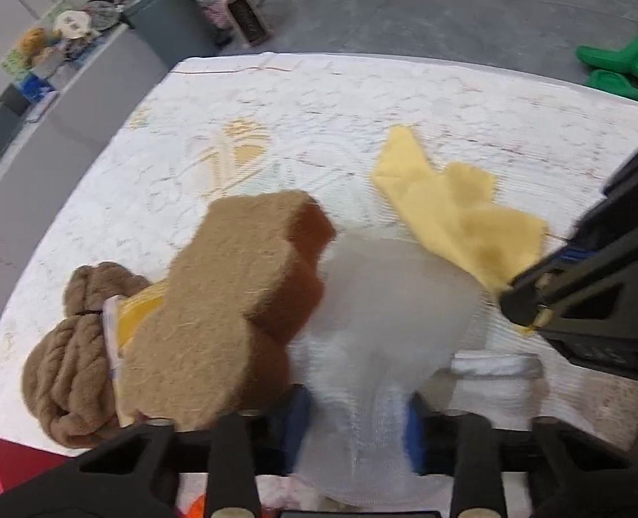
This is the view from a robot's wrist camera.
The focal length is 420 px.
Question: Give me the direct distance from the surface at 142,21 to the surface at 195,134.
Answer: 1264 mm

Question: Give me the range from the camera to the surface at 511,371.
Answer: 155 mm

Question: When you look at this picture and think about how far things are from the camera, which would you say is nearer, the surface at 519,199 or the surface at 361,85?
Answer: The surface at 519,199

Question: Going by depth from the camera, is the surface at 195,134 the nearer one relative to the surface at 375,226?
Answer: No

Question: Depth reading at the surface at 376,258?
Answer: 211 mm

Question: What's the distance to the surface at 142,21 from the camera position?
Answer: 1248 mm

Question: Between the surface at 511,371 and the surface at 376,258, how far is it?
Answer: 88 mm

